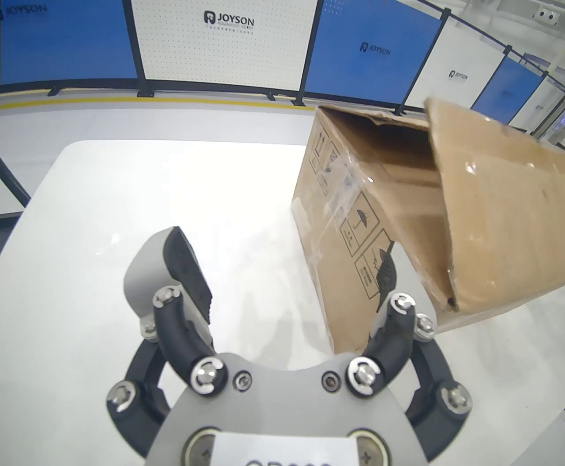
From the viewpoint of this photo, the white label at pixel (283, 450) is 0.05m away.
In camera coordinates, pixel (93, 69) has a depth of 1.58m.
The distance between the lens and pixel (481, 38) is 2.19m.
